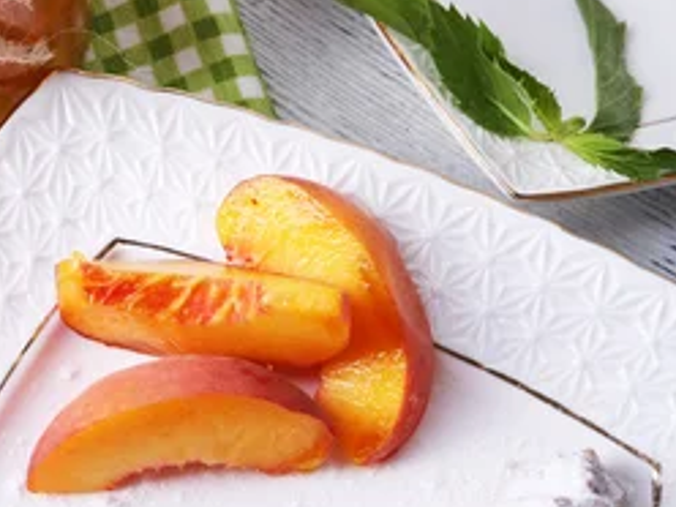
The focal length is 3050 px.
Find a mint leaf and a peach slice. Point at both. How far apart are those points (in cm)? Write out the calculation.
Mint leaf: pixel (470, 64), depth ≈ 60.8 cm
Peach slice: pixel (178, 426), depth ≈ 56.2 cm
Gap across the image ≈ 8.9 cm
Depth gap = 60.8 - 56.2 = 4.6 cm
Total distance = sqrt(gap across the image^2 + depth gap^2) = sqrt(8.9^2 + 4.6^2) = 10.0 cm
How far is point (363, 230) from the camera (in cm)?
58.0
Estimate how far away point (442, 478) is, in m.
0.572
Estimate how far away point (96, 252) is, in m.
0.596
